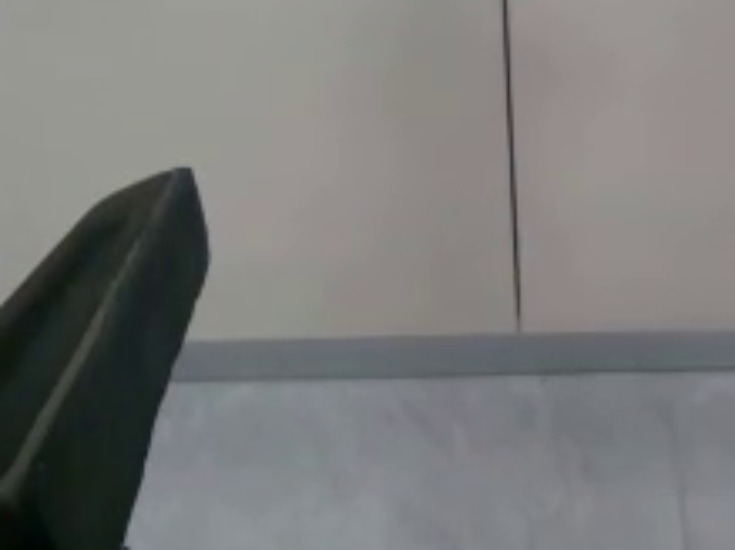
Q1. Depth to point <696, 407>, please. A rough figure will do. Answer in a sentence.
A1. In this image, the depth of point <696, 407> is roughly 37 inches.

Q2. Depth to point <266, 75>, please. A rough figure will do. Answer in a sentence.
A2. In this image, the depth of point <266, 75> is roughly 28 inches.

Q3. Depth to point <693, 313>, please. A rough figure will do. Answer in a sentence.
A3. In this image, the depth of point <693, 313> is roughly 34 inches.

